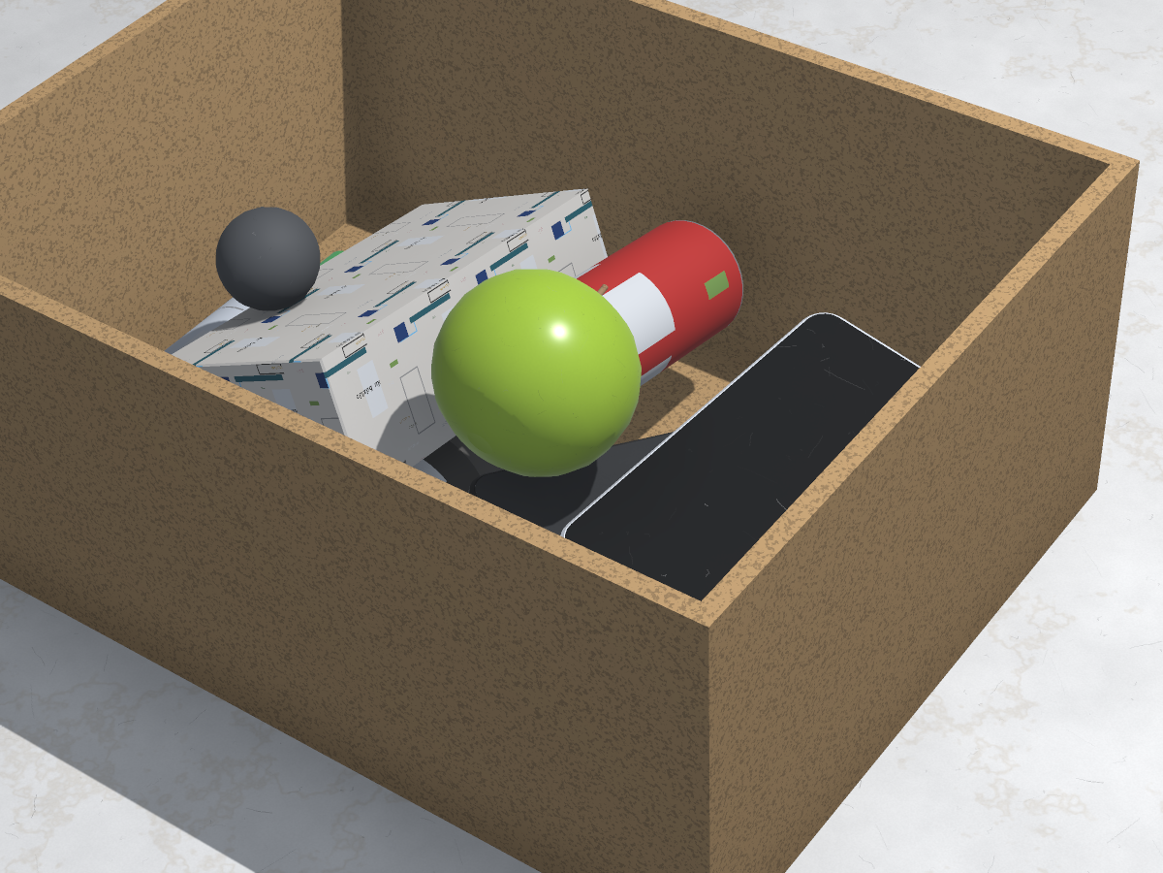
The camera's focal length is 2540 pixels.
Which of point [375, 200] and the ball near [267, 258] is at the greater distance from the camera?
point [375, 200]
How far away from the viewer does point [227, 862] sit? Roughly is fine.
about 95 cm
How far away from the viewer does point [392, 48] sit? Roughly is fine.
about 118 cm
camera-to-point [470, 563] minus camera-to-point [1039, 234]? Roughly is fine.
about -16 cm
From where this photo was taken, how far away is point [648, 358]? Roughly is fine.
about 104 cm
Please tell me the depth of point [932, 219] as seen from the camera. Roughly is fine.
about 104 cm
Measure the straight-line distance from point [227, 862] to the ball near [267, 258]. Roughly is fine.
about 24 cm
